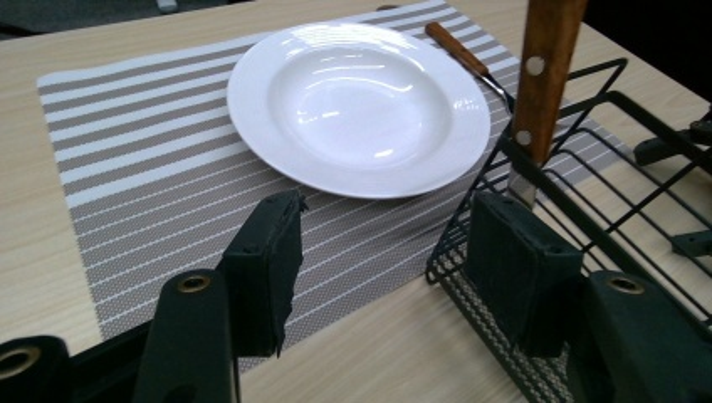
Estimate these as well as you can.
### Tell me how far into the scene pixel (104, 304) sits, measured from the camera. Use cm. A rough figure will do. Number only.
21

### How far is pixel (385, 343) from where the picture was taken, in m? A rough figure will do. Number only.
0.22

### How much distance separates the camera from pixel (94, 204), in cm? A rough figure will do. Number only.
25

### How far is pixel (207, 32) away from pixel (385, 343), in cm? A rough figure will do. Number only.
35

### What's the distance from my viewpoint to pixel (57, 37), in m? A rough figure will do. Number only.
0.34

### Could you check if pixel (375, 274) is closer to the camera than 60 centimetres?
yes

